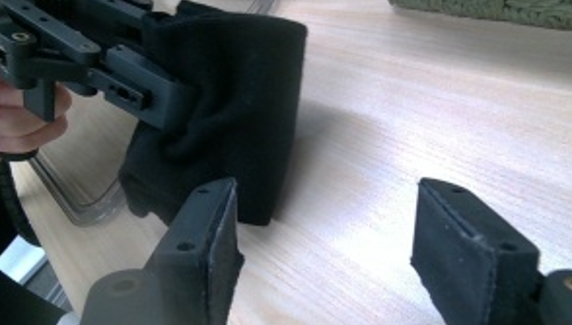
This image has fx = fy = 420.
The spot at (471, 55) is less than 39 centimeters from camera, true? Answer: Yes.
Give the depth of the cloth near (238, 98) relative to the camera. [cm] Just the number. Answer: 16.7
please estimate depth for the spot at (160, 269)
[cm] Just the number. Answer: 6.9
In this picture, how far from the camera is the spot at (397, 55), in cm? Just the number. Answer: 20.2
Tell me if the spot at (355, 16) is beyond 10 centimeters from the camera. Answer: Yes.
